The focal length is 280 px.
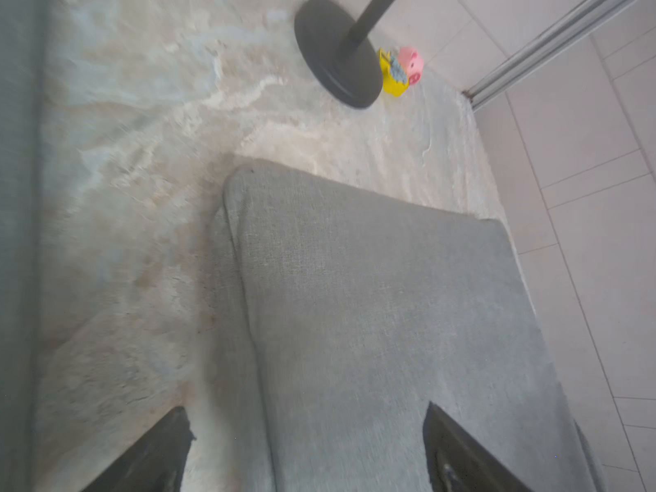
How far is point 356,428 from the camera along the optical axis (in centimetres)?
15.3

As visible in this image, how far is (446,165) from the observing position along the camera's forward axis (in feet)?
1.349

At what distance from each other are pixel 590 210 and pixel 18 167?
2.180ft

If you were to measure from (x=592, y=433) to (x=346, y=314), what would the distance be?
568 millimetres

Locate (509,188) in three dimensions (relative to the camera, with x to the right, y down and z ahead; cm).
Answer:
(35.0, -10.3, 56.3)

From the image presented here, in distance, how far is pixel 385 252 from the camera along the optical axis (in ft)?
0.705

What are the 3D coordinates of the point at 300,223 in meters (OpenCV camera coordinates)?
(-0.018, -0.013, 0.172)

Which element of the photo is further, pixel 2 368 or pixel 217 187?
pixel 217 187

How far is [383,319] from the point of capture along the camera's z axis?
18.8 centimetres

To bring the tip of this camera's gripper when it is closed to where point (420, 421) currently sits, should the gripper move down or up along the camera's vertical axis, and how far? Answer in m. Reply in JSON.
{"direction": "down", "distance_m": 0.055}

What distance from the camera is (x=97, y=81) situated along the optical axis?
0.147 metres

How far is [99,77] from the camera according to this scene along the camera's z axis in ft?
0.486

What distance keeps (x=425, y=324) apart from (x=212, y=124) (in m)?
0.207

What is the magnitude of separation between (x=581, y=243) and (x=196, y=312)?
0.600 m

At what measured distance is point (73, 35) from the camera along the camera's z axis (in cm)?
14.6

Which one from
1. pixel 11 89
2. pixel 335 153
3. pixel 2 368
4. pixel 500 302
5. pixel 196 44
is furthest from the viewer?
pixel 500 302

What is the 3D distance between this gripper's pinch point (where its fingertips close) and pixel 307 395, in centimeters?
5.2

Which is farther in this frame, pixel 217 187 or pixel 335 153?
pixel 335 153

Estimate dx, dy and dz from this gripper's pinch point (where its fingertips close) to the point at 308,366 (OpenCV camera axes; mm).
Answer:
(-5, 8, 53)

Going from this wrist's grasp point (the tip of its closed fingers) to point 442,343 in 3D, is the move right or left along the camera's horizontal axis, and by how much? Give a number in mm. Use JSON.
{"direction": "right", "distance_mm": 96}

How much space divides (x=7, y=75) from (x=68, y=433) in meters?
0.133

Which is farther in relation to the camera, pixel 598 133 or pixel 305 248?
pixel 598 133

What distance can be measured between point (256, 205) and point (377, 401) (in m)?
0.131

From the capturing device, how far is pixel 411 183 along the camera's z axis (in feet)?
1.092

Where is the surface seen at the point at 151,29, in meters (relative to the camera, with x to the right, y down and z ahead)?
(-0.116, -0.133, 0.177)

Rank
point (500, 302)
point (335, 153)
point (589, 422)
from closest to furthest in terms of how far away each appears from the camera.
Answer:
point (335, 153), point (500, 302), point (589, 422)

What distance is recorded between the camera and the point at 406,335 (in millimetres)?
198
